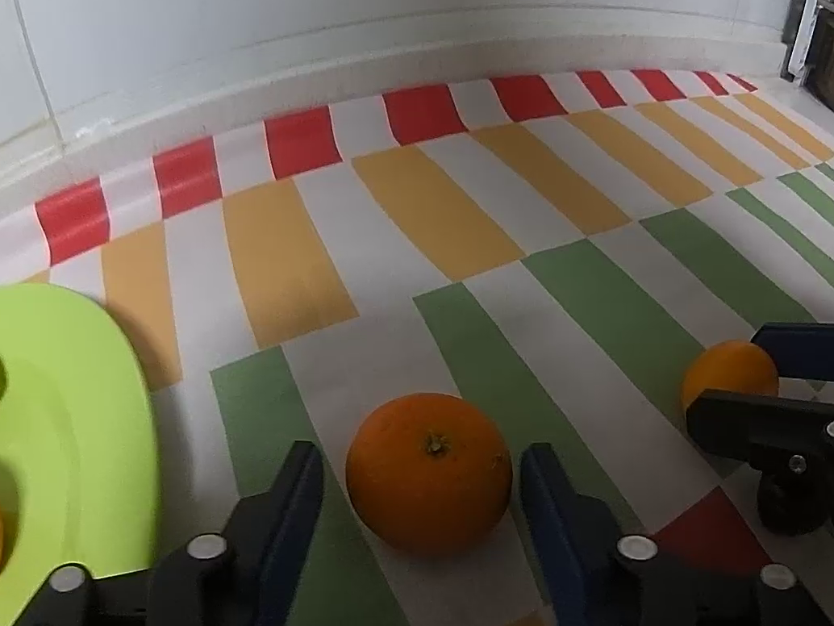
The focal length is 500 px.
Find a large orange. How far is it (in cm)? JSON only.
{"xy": [429, 472], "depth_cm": 10.6}
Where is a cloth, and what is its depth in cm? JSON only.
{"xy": [508, 232], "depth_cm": 20.9}
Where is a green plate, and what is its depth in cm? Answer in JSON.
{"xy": [97, 426], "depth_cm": 12.9}
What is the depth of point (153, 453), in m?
0.118
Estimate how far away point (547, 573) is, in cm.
8.8
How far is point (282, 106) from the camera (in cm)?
24.7
